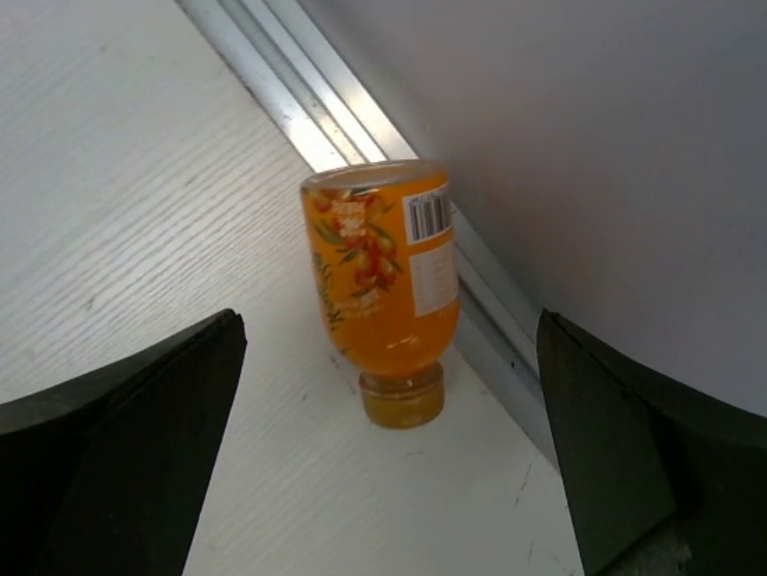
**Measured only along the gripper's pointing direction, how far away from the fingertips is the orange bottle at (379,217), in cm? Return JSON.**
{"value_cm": 6.5}

